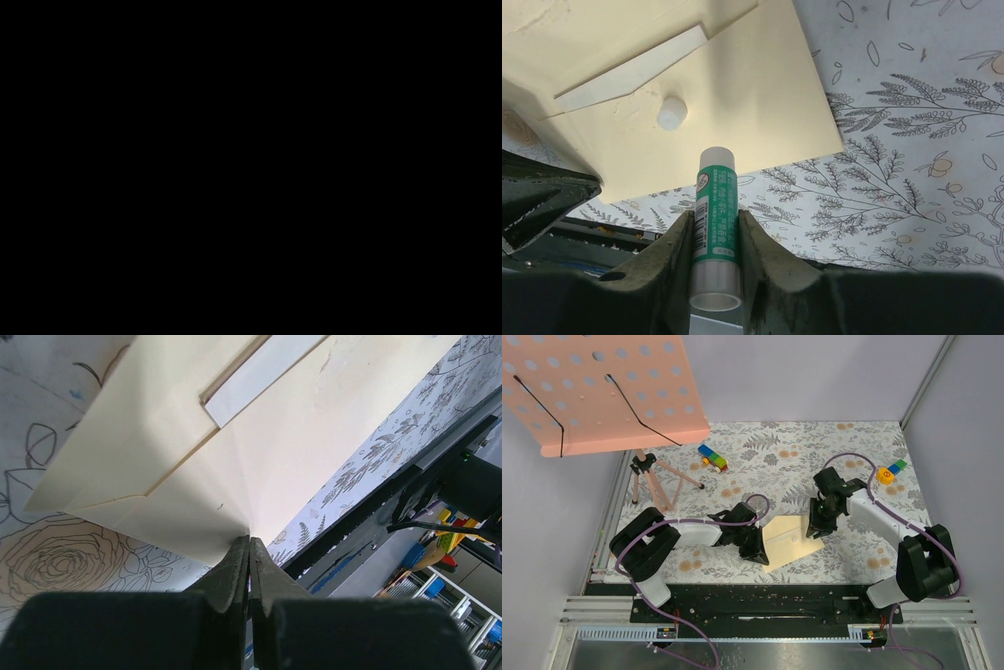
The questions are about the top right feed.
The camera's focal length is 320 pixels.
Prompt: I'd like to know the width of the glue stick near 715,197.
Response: 1.7 cm.

